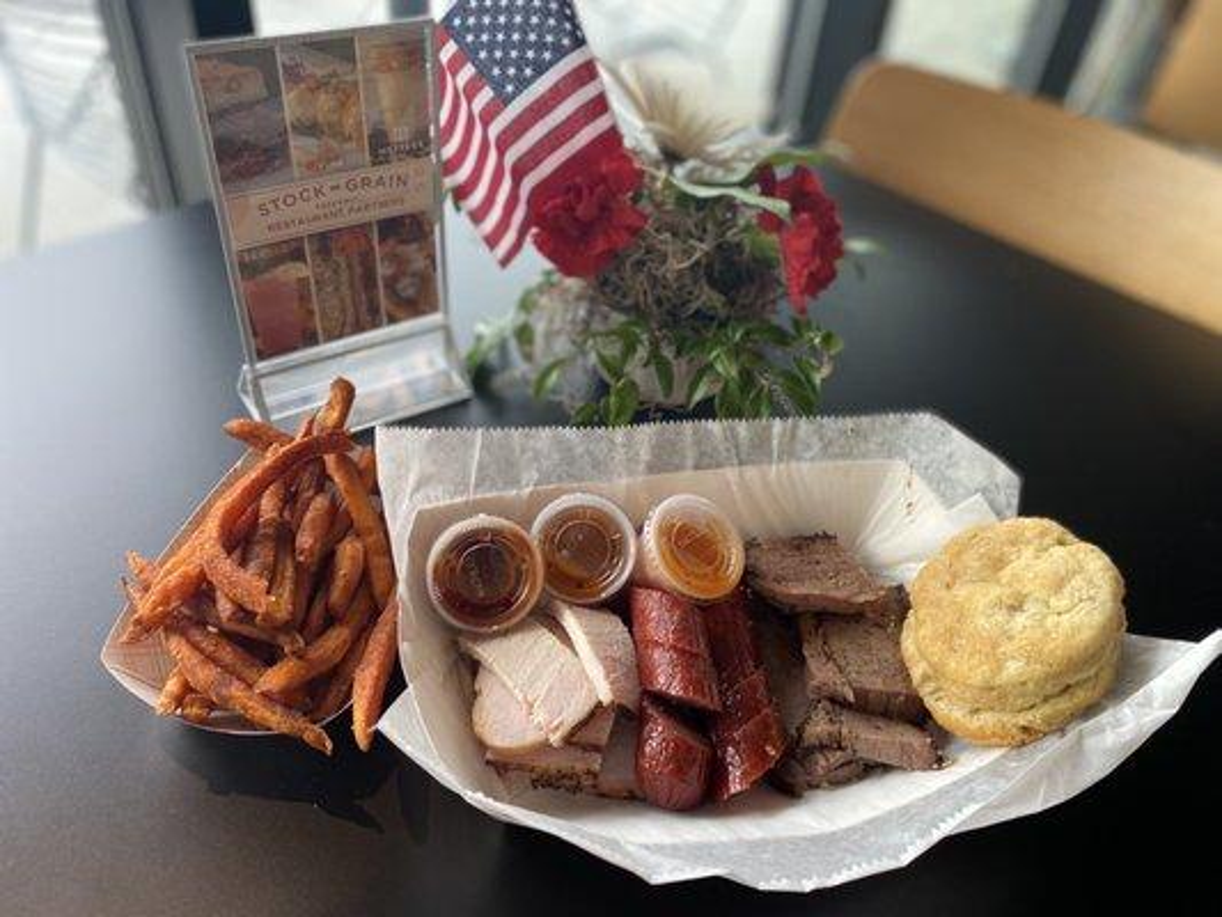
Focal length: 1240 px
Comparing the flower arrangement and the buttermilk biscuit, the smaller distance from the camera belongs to the buttermilk biscuit.
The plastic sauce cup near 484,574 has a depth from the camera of forty-four centimetres.
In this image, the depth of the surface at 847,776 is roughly forty-two centimetres.
